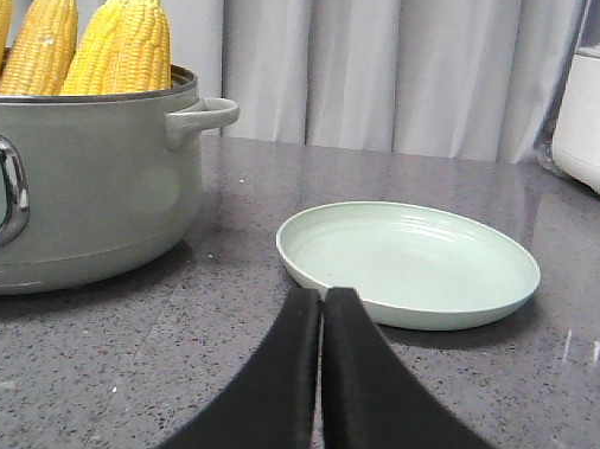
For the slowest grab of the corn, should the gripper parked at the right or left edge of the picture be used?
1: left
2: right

2

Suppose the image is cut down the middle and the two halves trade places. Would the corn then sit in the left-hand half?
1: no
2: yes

1

